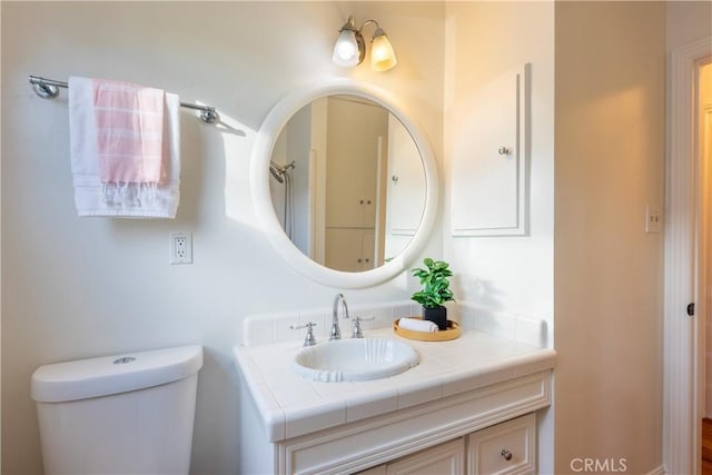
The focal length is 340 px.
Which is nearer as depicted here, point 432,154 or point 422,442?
point 422,442

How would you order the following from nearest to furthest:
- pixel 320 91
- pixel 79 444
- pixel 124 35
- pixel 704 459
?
pixel 79 444 → pixel 124 35 → pixel 320 91 → pixel 704 459

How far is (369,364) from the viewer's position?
1.25m

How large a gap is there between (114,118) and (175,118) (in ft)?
0.54

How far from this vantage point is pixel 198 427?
46.9 inches

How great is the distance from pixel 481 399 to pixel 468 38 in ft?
4.88

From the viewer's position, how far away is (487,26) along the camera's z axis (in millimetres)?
1425

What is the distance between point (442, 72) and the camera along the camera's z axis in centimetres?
165

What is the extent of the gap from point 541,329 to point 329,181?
38.6 inches

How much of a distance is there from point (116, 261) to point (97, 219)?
5.7 inches

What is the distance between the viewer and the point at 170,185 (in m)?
1.08

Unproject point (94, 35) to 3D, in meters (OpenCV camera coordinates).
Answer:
(-0.83, -0.64, 1.07)

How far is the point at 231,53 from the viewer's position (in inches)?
49.1

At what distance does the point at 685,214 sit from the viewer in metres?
1.50

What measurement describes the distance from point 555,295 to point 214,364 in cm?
124

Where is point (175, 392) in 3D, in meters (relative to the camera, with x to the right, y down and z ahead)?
(-0.55, 0.47, 1.03)

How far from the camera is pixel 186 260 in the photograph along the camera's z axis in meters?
1.17

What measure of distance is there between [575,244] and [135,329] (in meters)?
1.56

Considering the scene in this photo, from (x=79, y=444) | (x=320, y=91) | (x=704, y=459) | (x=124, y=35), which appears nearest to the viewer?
(x=79, y=444)

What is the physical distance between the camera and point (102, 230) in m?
1.07

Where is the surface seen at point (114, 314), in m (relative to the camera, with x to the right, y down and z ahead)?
(-0.78, 0.25, 1.08)

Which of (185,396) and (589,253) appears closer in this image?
(185,396)

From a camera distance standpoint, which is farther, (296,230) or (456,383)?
(296,230)
